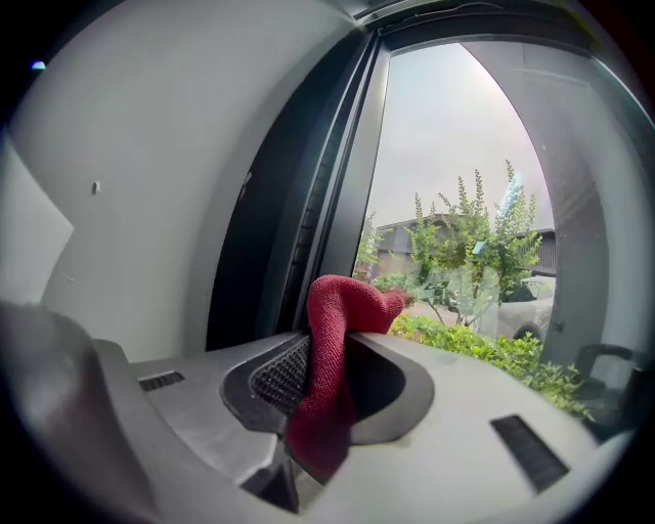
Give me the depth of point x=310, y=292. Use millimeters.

around 104 millimeters

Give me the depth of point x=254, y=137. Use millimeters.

around 108 millimeters

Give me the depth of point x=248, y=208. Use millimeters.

around 114 millimeters

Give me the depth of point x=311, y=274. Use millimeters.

around 124 millimeters

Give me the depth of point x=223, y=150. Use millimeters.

around 93 millimeters

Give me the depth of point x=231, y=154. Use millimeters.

around 98 millimeters

